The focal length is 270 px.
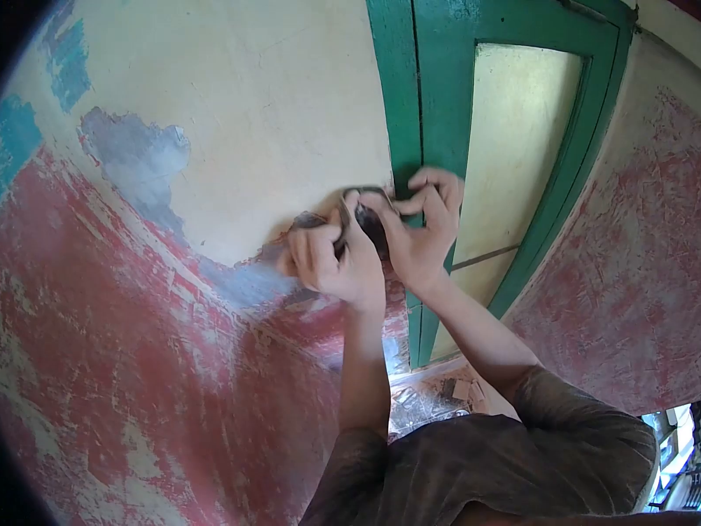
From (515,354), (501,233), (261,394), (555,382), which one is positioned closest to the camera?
(555,382)

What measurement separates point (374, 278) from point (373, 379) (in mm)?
156

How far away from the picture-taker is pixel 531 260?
58.8 centimetres

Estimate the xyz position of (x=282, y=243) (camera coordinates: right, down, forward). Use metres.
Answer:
(-0.083, -0.024, 0.320)

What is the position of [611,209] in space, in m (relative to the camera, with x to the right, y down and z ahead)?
(0.495, -0.105, 0.325)

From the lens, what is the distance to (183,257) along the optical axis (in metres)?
0.296

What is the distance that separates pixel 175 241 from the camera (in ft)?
0.894

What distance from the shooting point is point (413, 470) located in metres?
0.252

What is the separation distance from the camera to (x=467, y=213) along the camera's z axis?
391 mm

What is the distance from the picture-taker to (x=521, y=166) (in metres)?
0.324

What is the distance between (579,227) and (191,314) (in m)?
0.742

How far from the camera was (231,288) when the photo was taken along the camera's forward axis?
37.1 centimetres

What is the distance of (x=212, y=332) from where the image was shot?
0.329m

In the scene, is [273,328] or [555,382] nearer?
[555,382]

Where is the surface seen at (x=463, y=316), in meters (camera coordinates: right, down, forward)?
(0.144, 0.069, 0.321)

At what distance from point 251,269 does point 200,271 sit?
7.4cm

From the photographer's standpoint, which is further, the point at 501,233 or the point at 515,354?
the point at 501,233

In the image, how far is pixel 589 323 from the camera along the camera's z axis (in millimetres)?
468

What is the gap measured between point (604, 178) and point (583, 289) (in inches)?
11.39

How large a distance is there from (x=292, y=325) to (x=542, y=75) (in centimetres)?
58.3

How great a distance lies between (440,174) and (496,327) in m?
0.223

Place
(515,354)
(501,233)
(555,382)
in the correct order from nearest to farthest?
(555,382) < (515,354) < (501,233)
